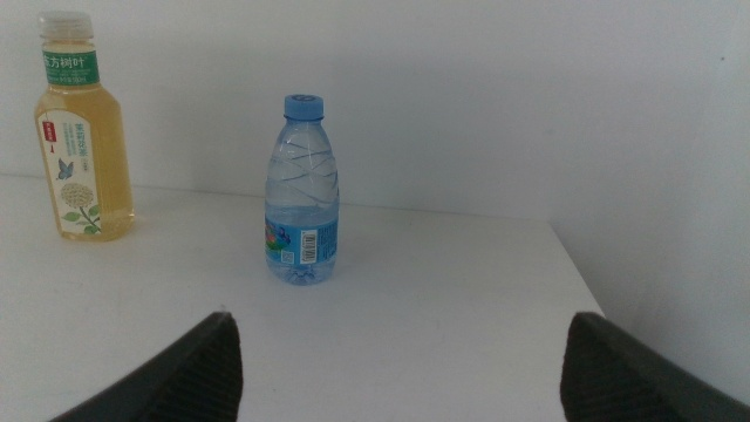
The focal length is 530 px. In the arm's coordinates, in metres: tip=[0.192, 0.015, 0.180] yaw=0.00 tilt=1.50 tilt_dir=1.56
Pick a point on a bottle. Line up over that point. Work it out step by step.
Bottle: pixel (76, 113)
Spot straight below the gripper: below the image
Offset right in the image: about -0.258 m
Offset up in the image: about 0.359 m
Image right, in the arm's axes = (cos(yaw), sin(yaw)) = (cos(0.00), sin(0.00)) = (1.000, 0.000)
Image up, in the arm's axes = (-sin(yaw), cos(yaw)) = (0.000, 1.000)
Move = offset right * image right + offset up * image up = -0.258 * (1.000, 0.000) + 0.359 * (0.000, 1.000) = (-0.258, 0.359) m
New position = tip + move = (0.192, 0.015) + (-0.258, 0.359) = (-0.066, 0.374) m
Length of the move = sqrt((-0.258)^2 + 0.359^2) = 0.442 m
Lined up already (within 0.02 m)? 0.442 >= 0.02, so no
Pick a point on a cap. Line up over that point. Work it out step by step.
Cap: pixel (302, 106)
Spot straight below the gripper: below the image
Offset right in the image: about -0.061 m
Offset up in the image: about 0.325 m
Image right, in the arm's axes = (cos(yaw), sin(yaw)) = (cos(0.00), sin(0.00)) = (1.000, 0.000)
Image up, in the arm's axes = (-sin(yaw), cos(yaw)) = (0.000, 1.000)
Move = offset right * image right + offset up * image up = -0.061 * (1.000, 0.000) + 0.325 * (0.000, 1.000) = (-0.061, 0.325) m
New position = tip + move = (0.192, 0.015) + (-0.061, 0.325) = (0.131, 0.340) m
Length of the move = sqrt((-0.061)^2 + 0.325^2) = 0.331 m
Lined up already (within 0.02 m)? 0.331 >= 0.02, so no
